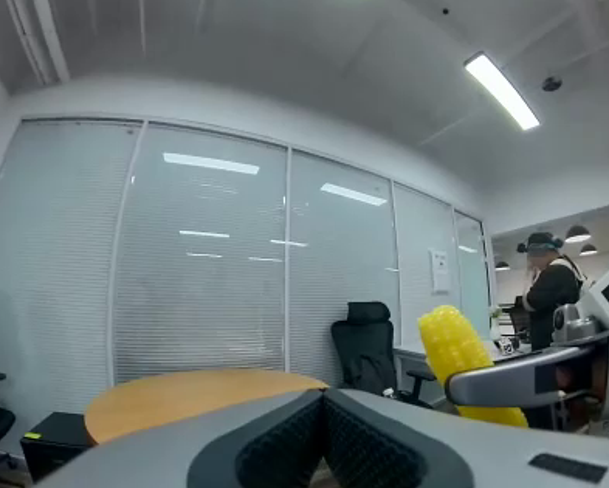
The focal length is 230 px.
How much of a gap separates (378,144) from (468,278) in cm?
189.5

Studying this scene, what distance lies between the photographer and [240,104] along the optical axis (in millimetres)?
1763

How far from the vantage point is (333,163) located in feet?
6.420

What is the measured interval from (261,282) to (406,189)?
1749 mm

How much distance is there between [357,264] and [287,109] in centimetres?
145.4

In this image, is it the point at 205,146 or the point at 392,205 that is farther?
the point at 392,205

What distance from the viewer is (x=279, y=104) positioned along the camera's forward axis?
6.292 ft

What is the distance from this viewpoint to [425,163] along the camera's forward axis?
2.579 m

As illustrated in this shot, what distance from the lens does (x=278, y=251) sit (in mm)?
1572

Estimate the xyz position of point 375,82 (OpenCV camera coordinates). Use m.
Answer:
(0.785, -1.896, 2.425)

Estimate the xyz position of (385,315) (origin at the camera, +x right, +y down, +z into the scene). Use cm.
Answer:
(56.8, 49.7, 153.2)

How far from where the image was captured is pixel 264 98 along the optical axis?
1.873 m

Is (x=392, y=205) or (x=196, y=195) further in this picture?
(x=392, y=205)

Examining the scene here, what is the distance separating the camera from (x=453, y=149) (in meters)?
3.003

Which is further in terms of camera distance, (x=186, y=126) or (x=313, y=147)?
(x=313, y=147)

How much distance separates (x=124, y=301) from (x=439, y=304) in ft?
8.506

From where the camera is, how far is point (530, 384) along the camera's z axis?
0.311 ft

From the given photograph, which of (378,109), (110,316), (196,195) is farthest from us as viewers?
(378,109)

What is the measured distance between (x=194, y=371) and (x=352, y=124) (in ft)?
8.040

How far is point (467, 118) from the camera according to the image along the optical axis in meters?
2.544

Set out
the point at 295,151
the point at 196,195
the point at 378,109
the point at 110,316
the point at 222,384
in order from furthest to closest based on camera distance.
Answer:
the point at 378,109
the point at 295,151
the point at 196,195
the point at 110,316
the point at 222,384

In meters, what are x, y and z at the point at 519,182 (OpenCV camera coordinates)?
(3.021, -0.996, 2.571)

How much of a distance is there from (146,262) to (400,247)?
1961 mm
